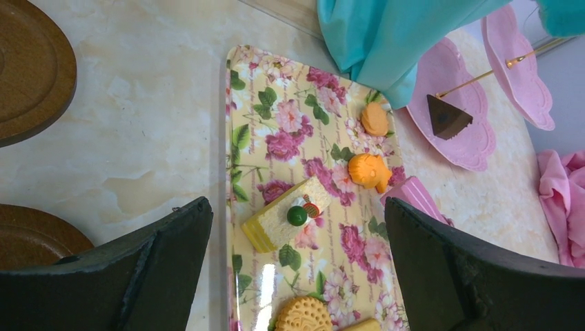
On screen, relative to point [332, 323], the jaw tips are higher.
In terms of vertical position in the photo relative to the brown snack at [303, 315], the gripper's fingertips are further up.
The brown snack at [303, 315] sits 0.117 meters from the gripper's fingertips.
